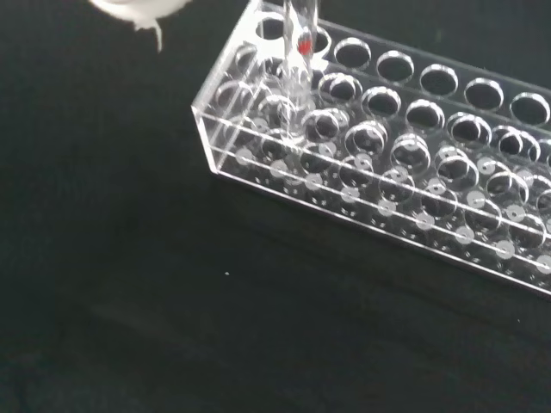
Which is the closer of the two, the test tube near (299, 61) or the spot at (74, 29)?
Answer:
test tube near (299, 61)
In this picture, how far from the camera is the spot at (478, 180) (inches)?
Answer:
12.7
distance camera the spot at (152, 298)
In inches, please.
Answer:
12.2
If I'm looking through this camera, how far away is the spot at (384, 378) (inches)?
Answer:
11.5
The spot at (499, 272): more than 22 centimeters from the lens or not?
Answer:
Yes
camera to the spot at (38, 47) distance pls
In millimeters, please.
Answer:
376
